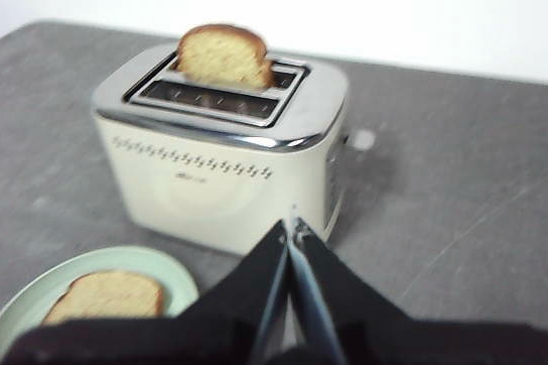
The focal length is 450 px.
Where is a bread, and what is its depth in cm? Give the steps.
Position in the image: (107, 292)
Edge pixels: (60, 299), (161, 291)
Span in pixels = sqrt((161 - 60)**2 + (299 - 291)**2) = 101 px
True span ~ 10.2 cm
Depth = focal length * true span / span in pixels = 450 * 10.2 / 101 = 45.4 cm
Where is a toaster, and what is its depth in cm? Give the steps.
Position in the image: (213, 161)
Edge pixels: (101, 139), (339, 161)
Span in pixels = sqrt((339 - 101)**2 + (161 - 139)**2) = 239 px
True span ~ 23.6 cm
Depth = focal length * true span / span in pixels = 450 * 23.6 / 239 = 44.4 cm
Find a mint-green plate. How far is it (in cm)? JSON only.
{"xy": [26, 310], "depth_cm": 45.5}
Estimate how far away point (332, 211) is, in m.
0.498
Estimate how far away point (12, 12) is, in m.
1.066
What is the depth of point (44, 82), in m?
0.832
